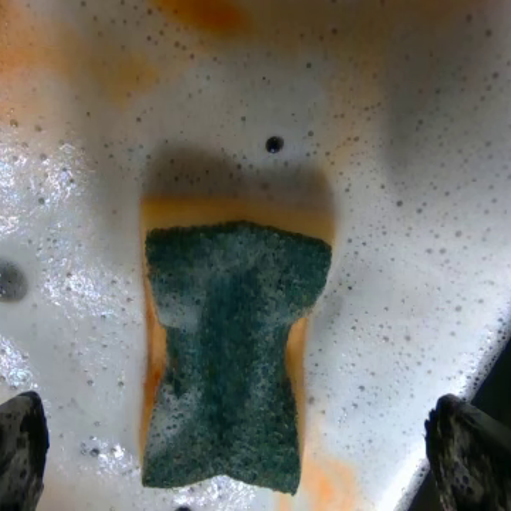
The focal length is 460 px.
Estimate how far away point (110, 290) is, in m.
0.147
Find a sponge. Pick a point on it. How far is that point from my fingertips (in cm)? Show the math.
Where the fingertips would meet: at (233, 419), depth ≈ 9.5 cm
Sponge: at (236, 267), depth ≈ 12.5 cm
Forward = object depth − fingertip depth = 12.5 − 9.5 = 3.0 cm
Right of the fingertips ≈ 0.1 cm
Down from the fingertips ≈ -3.1 cm
Distance = √(forward² + right² + down²) = √(3.0² + 0.1² + (-3.1)²) = 4.3 cm
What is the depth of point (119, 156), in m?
0.133
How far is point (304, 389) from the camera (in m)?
0.162
